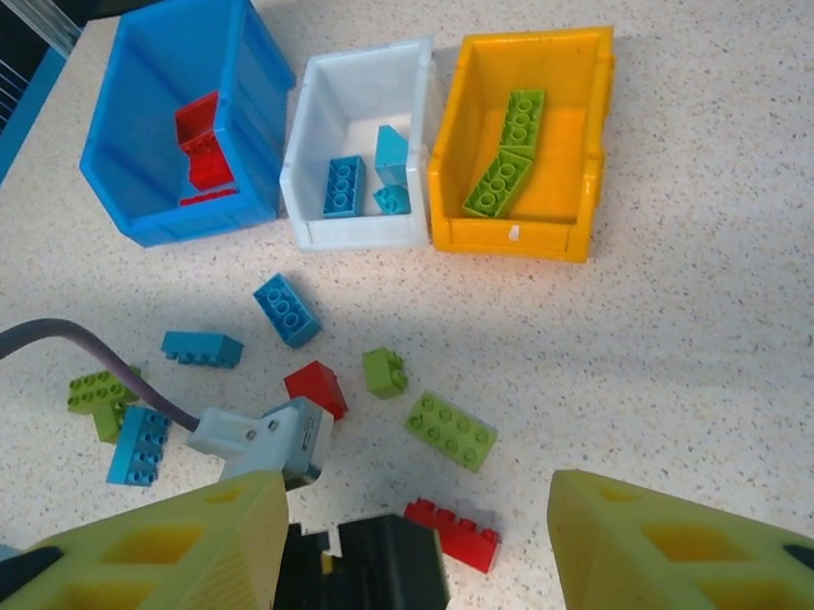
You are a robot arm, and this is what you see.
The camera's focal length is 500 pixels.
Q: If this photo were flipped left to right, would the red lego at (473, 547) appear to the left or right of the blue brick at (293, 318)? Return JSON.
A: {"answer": "left"}
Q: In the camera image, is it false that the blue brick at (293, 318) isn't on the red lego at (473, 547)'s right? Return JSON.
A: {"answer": "no"}
